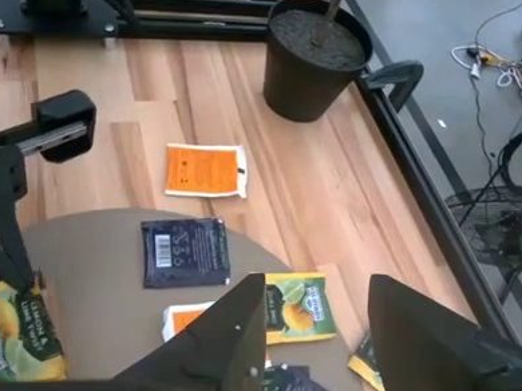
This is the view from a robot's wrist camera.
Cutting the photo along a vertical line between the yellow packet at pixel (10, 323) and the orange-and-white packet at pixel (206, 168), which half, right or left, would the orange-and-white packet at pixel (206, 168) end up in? Right
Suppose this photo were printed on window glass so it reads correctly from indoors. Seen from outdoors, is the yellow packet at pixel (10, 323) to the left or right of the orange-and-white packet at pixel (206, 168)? Right
